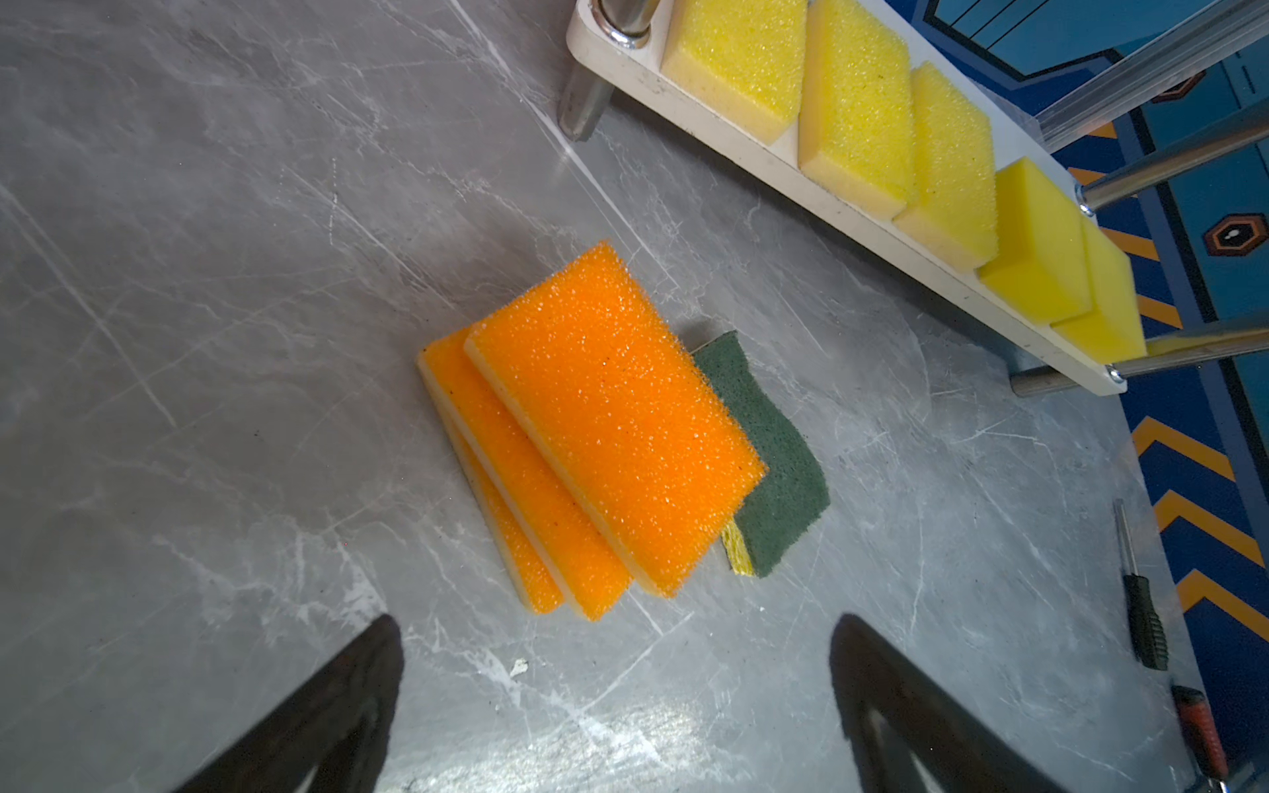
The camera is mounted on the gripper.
**Question:** Planning a pinch grasp on the orange-topped sponge near (579, 356): how wide is it?
**Answer:** 0.070 meters

**Question:** I'm trying to figure out if the green-topped sponge near (786, 502) or the black screwdriver near (1143, 618) is closer to the camera. Which?
**Answer:** The green-topped sponge

**Question:** Guess how far the orange-topped sponge near (579, 356) is from the lens.
**Answer:** 0.165 meters

**Question:** Quick one: depth of the yellow sponge near (737, 45)?
**Answer:** 0.211 meters

**Question:** Give me a length estimate for the orange-topped sponge near (579, 356).
**Answer:** 0.113 meters

